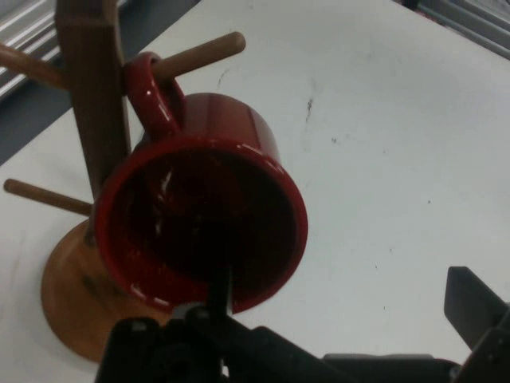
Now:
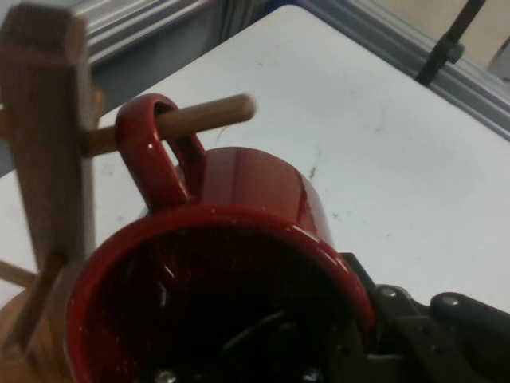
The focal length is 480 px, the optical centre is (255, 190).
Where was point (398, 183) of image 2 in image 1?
[391, 105]
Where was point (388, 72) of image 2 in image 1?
out of view
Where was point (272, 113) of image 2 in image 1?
[267, 52]
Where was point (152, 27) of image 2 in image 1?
out of view
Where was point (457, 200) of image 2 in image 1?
[446, 115]
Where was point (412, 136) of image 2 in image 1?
[402, 59]
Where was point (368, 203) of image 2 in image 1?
[364, 126]
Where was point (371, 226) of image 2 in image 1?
[368, 146]
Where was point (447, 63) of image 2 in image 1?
out of view
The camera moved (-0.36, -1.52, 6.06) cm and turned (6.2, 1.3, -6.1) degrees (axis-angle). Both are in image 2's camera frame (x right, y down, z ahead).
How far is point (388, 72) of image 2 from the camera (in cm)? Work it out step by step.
In image 1: out of view, so can't triangulate
Depth by eye ≈ 74.3 cm
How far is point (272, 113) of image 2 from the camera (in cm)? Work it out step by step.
In image 1: (267, 52)
Lens distortion: small
With the camera's turn undone = (267, 52) rotated by (-6.2, -1.3, 6.1) degrees = (267, 108)
Shift in x = 267 - 272 = -5 px, too small to triangulate
Depth by eye ≈ 62.3 cm
